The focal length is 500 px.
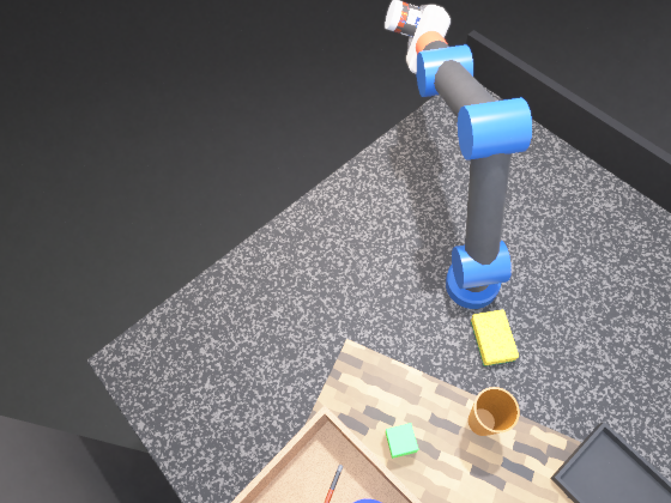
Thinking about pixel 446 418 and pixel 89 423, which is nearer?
pixel 446 418

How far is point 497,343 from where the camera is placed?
85.7cm

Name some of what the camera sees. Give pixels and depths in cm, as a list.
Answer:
- tray [630,496]: 75.5 cm
- pencil [328,498]: 77.8 cm
- block [402,440]: 78.1 cm

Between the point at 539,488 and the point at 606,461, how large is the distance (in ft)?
0.387

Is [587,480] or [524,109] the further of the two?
[587,480]

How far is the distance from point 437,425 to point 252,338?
364mm

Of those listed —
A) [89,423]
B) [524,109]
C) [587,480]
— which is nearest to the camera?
[524,109]

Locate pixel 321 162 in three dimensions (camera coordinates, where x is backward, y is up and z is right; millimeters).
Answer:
(-2178, 387, -59)

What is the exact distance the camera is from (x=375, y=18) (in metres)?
2.582

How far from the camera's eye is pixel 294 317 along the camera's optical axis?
3.074 feet

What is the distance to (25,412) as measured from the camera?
1760 mm

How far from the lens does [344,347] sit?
2.957 ft

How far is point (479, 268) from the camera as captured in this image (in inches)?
32.44

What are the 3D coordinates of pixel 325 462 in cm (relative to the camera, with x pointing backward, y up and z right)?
(-81.1, -34.6, -1.6)

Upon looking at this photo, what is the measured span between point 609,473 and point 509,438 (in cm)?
15.7

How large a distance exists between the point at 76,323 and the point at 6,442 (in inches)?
45.47

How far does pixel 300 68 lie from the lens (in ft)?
8.038

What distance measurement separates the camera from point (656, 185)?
969mm
